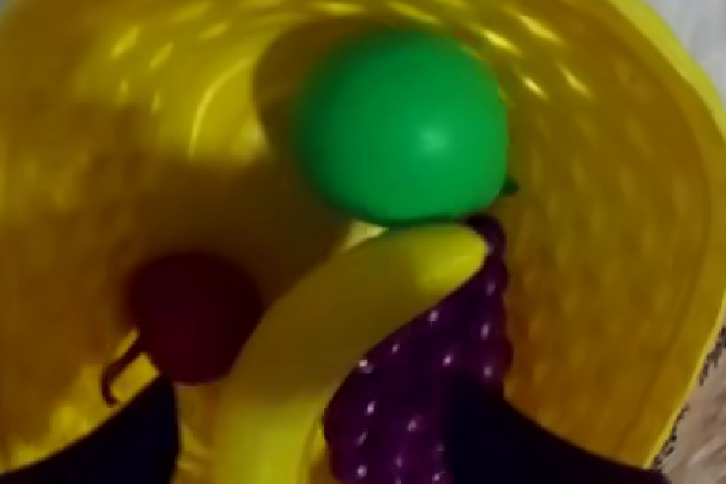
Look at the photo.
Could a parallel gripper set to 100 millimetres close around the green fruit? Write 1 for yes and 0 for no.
1

